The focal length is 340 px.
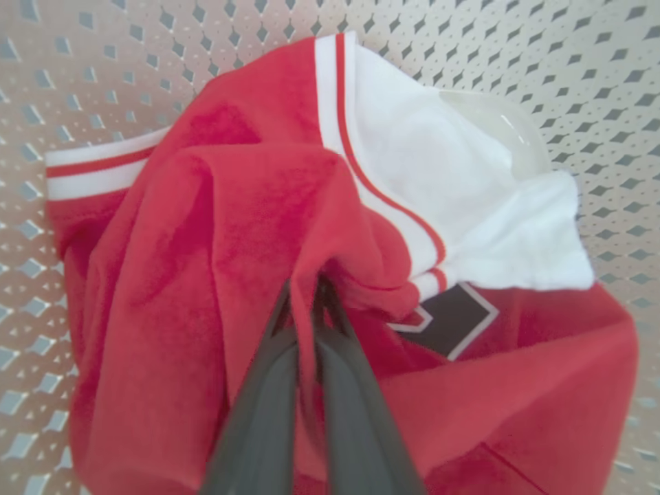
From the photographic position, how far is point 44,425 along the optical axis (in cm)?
11.0

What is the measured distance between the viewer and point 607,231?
5.99 inches

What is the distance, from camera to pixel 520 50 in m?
0.147

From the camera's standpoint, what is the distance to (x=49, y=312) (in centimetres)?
12.6

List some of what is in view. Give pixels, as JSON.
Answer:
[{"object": "red clothing", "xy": [205, 227]}]

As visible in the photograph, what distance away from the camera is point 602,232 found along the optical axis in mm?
154

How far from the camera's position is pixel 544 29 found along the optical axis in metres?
0.134

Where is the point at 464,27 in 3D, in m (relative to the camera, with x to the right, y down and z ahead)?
(0.061, -0.099, 0.148)

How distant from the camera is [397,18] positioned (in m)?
0.146

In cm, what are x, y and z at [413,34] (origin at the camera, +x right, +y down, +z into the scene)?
(3.9, -10.0, 15.4)

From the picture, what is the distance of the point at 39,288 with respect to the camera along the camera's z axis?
0.405 ft
